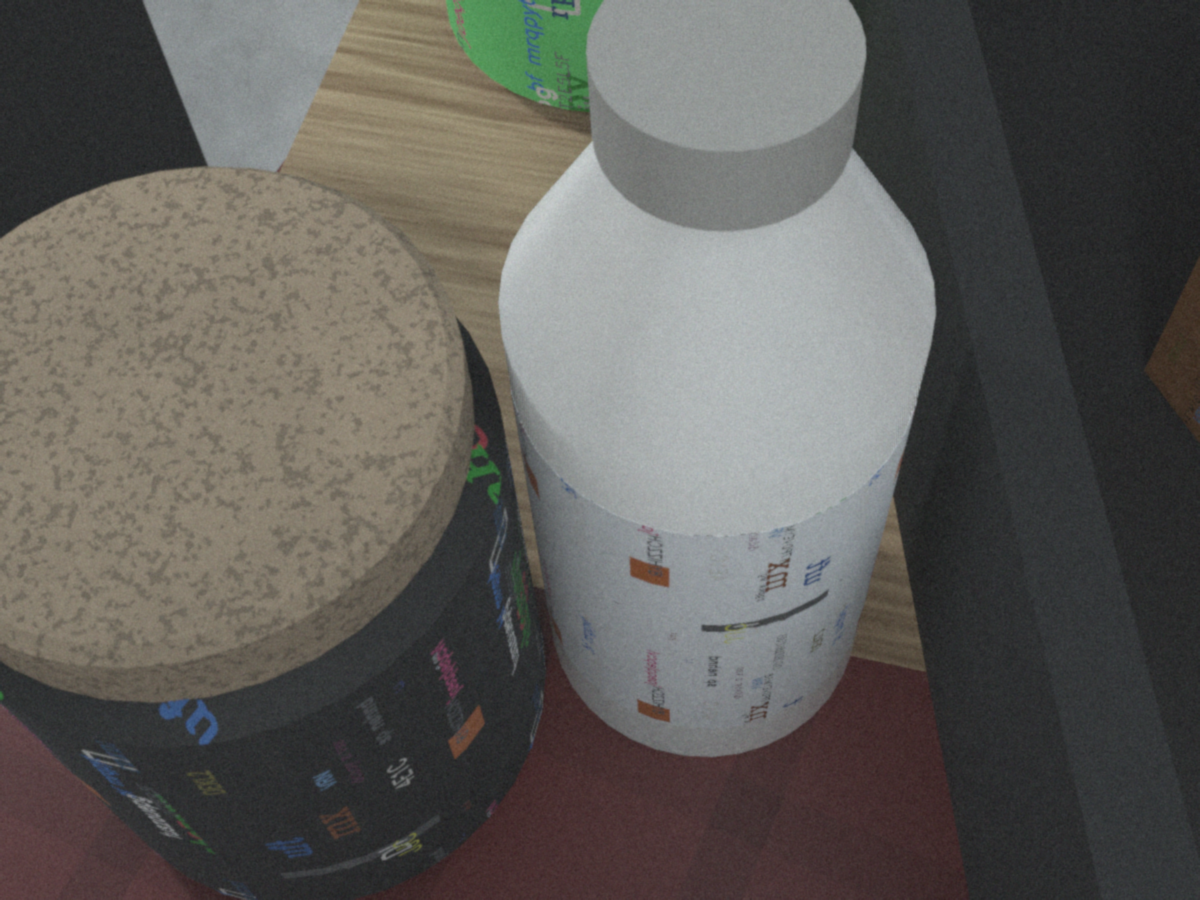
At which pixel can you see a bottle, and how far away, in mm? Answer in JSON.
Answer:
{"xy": [714, 370], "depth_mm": 180}

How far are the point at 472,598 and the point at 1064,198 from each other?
0.620ft

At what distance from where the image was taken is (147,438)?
18.9 cm

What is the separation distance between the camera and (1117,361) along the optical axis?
1.019ft

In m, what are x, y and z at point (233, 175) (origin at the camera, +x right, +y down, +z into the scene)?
(-0.051, -0.038, 0.210)

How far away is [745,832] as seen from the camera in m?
0.268

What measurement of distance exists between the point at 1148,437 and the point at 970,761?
87 millimetres

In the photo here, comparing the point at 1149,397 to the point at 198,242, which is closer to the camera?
the point at 198,242

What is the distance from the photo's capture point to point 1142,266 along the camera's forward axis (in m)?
0.322

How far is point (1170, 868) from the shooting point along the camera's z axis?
188 mm

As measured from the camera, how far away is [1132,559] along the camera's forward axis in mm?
288

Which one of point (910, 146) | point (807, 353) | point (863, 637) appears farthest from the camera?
point (863, 637)

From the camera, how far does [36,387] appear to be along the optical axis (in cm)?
19.4

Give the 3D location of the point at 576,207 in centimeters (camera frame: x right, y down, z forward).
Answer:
(-0.3, -2.9, 18.4)

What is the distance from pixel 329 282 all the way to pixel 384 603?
0.142 feet

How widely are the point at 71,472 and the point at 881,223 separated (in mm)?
104

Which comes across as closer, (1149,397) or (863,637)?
(863,637)

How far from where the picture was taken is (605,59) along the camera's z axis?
0.163 metres
